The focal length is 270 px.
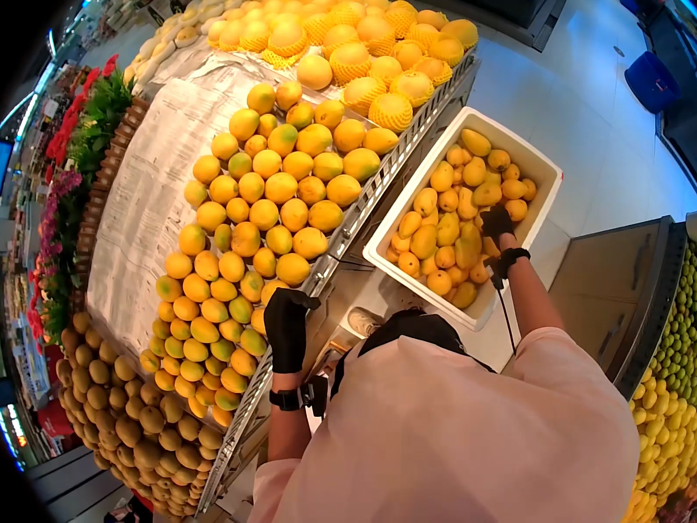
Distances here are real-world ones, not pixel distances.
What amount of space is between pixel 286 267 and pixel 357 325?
1001mm

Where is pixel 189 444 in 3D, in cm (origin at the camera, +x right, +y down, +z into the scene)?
(-57.0, 59.9, 63.5)

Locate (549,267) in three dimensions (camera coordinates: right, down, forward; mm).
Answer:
(1323, 24, 1426)

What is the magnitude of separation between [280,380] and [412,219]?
1.768ft

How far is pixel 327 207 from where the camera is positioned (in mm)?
549

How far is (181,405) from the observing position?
65.0cm

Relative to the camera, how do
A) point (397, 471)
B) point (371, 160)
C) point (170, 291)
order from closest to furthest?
point (397, 471) < point (371, 160) < point (170, 291)

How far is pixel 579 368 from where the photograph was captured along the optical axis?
0.20 meters

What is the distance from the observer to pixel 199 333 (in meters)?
0.60

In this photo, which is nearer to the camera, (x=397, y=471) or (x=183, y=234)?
(x=397, y=471)

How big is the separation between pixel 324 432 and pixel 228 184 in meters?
0.52

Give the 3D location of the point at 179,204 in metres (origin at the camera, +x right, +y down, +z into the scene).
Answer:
(-0.477, -0.163, 0.638)

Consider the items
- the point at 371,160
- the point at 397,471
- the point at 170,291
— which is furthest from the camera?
the point at 170,291

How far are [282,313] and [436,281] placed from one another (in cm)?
46.7

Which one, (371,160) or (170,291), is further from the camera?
(170,291)

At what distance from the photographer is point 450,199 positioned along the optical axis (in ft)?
2.50

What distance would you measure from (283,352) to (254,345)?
216 millimetres

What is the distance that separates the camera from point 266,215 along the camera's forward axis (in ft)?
1.80

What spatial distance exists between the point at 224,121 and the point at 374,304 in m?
1.21

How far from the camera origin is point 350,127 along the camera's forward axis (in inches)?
21.17

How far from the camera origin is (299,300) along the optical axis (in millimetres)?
423

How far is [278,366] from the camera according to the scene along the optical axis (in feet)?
1.33

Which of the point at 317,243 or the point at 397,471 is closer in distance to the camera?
the point at 397,471
